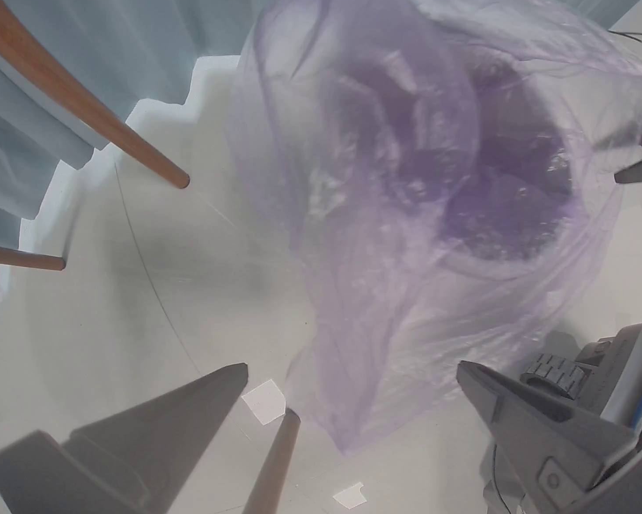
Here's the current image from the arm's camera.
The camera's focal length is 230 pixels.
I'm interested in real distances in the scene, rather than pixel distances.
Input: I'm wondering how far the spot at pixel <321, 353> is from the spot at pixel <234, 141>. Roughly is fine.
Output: 38 centimeters.
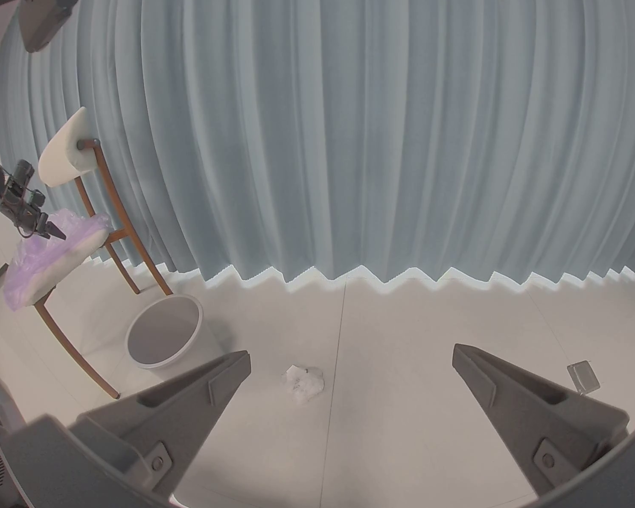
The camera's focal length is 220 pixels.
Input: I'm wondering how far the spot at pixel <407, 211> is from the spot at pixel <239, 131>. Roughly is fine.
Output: 61 centimeters.
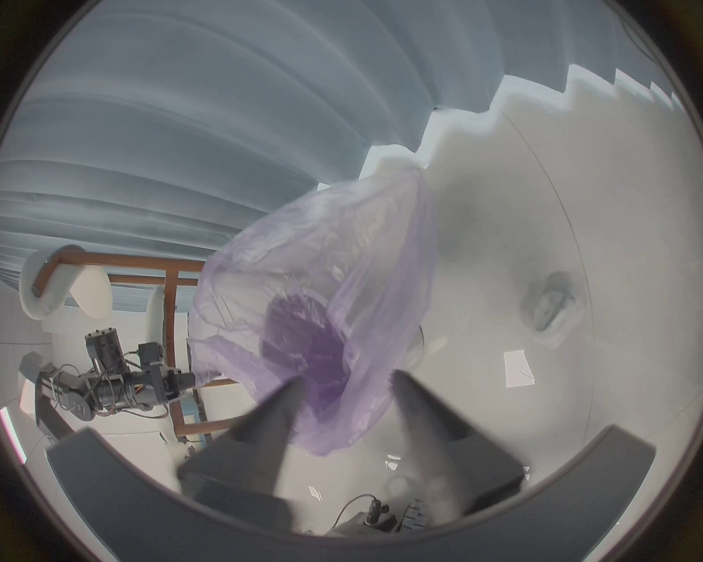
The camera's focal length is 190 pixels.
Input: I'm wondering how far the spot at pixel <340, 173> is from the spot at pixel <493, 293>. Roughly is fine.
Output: 43 centimeters.
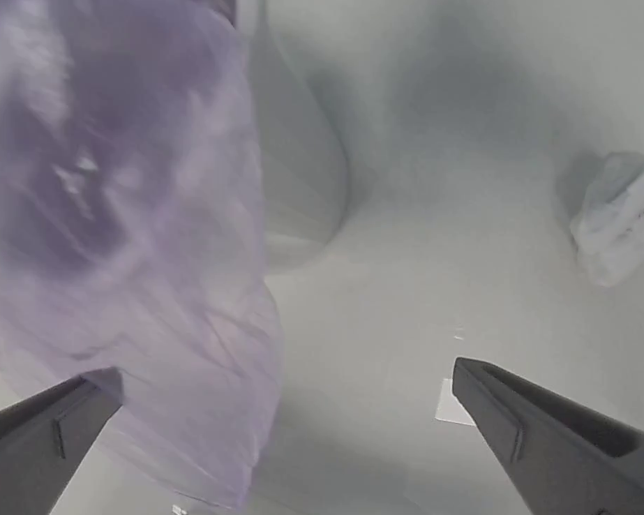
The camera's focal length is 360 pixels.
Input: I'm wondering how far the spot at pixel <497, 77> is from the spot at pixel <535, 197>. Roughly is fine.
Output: 12 centimeters.
